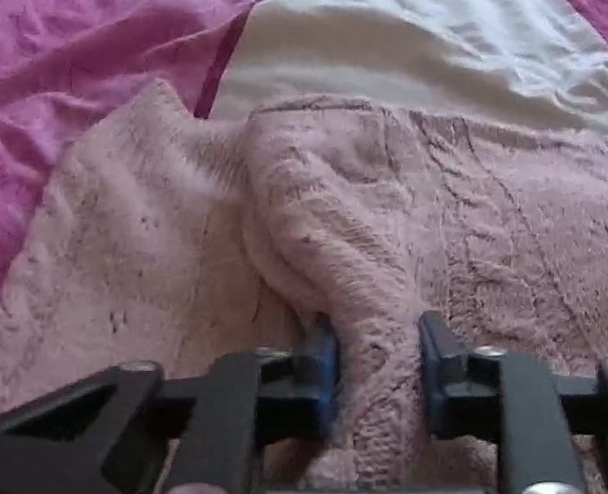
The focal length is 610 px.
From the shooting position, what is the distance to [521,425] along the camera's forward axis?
0.252 ft

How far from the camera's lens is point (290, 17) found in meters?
0.36

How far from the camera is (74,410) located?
0.289 feet

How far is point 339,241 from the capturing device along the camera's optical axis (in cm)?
16.6

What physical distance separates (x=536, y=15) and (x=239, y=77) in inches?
12.30

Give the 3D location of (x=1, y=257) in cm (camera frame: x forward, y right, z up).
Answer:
(21.2, -11.6, -0.7)

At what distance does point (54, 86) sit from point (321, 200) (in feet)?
0.65

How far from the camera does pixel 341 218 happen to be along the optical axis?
0.560 feet

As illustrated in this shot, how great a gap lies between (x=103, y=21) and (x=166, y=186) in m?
0.18

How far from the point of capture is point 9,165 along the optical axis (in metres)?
0.24

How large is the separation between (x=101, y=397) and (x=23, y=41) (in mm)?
291

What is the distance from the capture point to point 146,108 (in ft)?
0.86

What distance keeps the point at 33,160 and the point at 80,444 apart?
212 mm

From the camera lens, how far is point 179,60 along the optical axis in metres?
0.33

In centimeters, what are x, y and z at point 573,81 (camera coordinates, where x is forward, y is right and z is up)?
(39.6, 19.4, 11.8)

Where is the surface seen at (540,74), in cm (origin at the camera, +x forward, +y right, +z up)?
(40.1, 17.0, 12.3)

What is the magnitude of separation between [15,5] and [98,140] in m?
0.17

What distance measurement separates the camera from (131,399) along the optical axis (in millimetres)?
87
